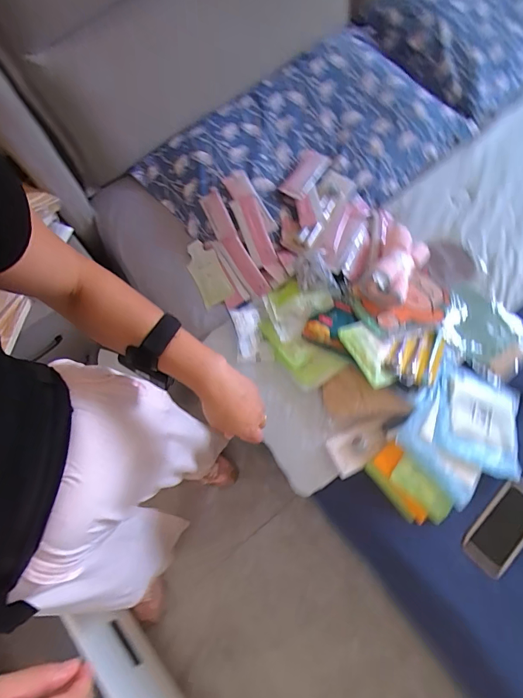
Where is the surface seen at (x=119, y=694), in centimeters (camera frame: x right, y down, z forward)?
(-31.7, 76.8, 86.2)

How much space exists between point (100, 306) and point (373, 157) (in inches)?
30.51

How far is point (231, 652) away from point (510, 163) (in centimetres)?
146.9

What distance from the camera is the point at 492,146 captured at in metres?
0.91

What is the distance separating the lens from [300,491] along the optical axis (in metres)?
0.80

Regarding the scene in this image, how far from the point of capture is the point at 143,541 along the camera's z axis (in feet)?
2.49

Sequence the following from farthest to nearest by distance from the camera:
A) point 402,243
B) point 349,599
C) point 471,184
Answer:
1. point 349,599
2. point 471,184
3. point 402,243

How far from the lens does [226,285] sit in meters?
0.89

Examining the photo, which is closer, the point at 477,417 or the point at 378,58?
the point at 477,417

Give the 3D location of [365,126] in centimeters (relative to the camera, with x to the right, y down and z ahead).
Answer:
(24.4, -52.1, 91.0)

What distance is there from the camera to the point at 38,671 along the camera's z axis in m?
0.28

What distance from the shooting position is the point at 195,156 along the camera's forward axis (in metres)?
0.88

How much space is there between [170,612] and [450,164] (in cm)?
141.0

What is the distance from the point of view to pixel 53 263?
332mm

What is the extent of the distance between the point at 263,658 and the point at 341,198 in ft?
4.11

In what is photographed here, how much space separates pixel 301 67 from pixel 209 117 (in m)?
0.25

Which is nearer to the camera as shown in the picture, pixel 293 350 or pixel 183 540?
pixel 293 350

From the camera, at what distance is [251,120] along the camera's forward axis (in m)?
0.93

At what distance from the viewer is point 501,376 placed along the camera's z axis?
0.82 m

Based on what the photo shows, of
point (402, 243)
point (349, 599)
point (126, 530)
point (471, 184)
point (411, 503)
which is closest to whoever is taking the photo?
point (126, 530)

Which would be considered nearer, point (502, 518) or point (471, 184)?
point (502, 518)

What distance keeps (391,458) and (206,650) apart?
2.782 feet

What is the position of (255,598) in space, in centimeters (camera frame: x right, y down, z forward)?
(-1.6, 71.4, 111.3)
